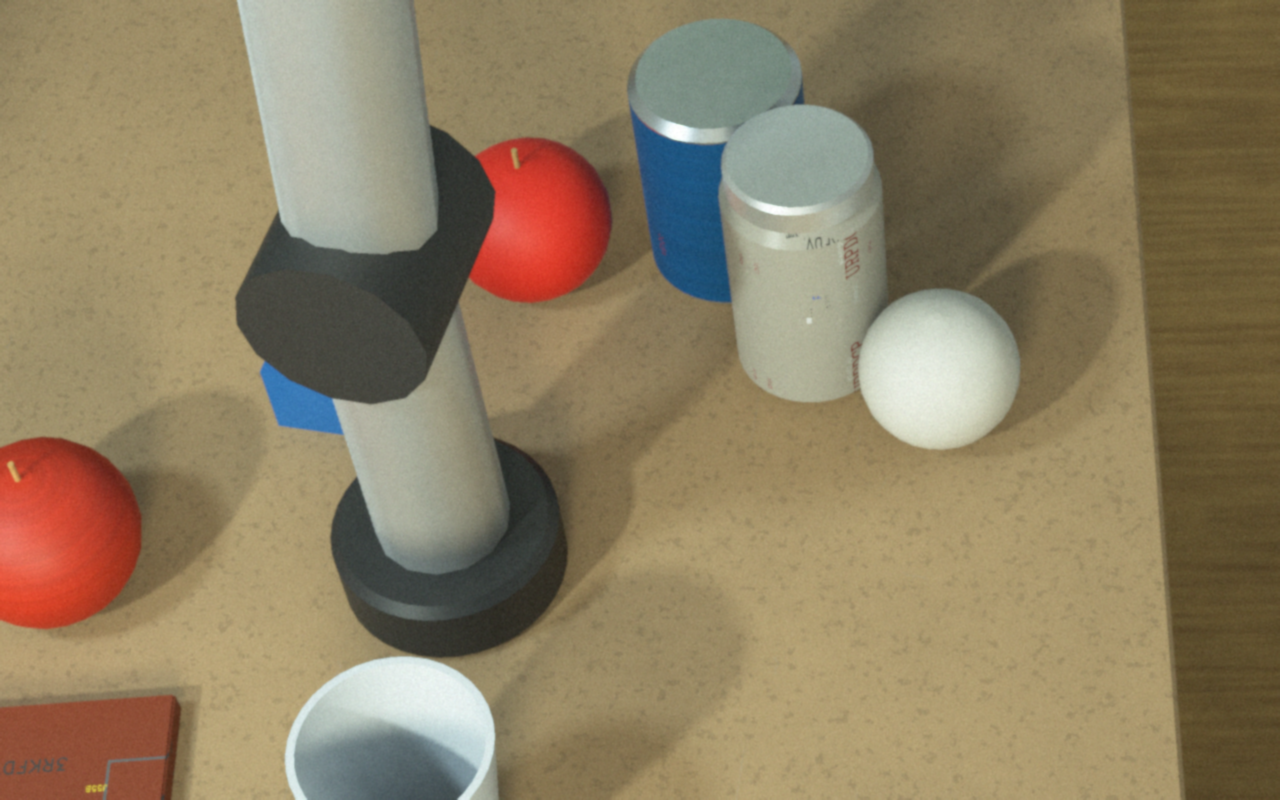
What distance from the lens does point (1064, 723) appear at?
1009 millimetres

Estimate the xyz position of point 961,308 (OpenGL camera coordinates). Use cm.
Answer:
(13.1, 3.7, -106.1)

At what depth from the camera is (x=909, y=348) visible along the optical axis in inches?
41.50

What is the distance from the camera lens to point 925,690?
1.025m

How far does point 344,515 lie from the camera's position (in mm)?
1067

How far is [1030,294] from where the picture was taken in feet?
3.760

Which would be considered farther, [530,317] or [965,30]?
[965,30]

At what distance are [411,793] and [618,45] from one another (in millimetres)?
431

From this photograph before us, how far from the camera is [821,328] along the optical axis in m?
1.077

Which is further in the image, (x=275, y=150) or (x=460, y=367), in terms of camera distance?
(x=460, y=367)

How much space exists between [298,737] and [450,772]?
77 millimetres

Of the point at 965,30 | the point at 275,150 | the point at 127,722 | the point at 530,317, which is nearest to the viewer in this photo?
the point at 275,150

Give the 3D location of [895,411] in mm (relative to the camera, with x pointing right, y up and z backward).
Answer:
(104, -5, -1063)

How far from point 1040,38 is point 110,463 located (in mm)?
485

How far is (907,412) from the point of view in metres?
1.059

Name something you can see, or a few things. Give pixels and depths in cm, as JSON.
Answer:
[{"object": "ball", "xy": [939, 369], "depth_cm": 105.0}, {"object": "jar", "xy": [803, 249], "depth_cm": 103.9}]

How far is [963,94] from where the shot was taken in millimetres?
1227

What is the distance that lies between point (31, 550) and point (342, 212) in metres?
0.248
